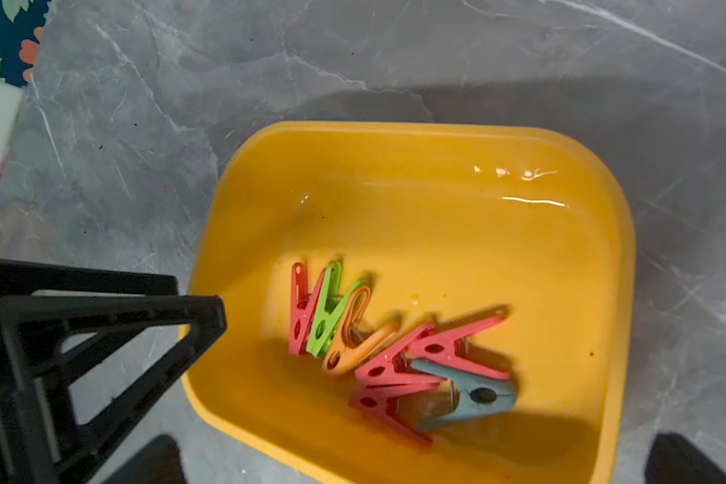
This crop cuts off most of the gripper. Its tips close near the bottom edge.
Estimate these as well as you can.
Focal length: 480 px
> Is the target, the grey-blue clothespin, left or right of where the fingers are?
Going by the photo, right.
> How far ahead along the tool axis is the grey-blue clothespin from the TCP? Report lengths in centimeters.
12.0 cm more.
